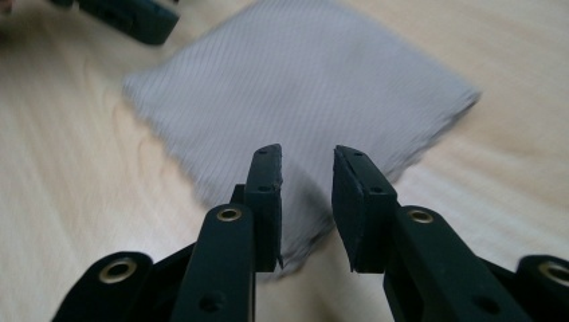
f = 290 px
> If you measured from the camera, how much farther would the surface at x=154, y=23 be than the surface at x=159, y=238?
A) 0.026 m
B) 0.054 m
A
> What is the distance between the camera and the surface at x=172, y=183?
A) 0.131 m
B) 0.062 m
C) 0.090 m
A
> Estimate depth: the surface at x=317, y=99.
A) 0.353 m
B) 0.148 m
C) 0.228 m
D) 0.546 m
B
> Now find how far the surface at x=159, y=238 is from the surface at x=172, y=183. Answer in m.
0.025 m.
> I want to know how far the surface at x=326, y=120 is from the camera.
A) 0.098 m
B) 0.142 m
B
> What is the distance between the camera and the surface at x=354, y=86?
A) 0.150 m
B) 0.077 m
A
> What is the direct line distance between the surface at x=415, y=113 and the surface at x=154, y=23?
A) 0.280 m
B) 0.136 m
B
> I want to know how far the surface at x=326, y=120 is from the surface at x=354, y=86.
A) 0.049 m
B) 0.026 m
B
